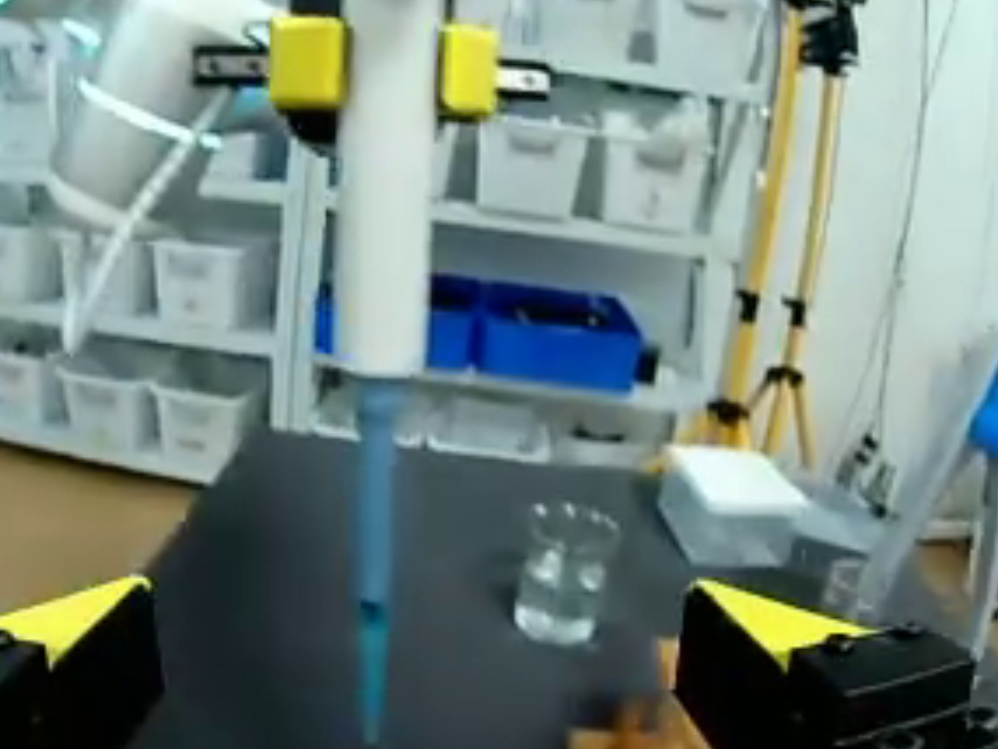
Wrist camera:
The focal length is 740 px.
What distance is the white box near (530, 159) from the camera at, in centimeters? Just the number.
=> 174.2
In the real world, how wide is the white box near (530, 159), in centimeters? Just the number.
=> 25.6
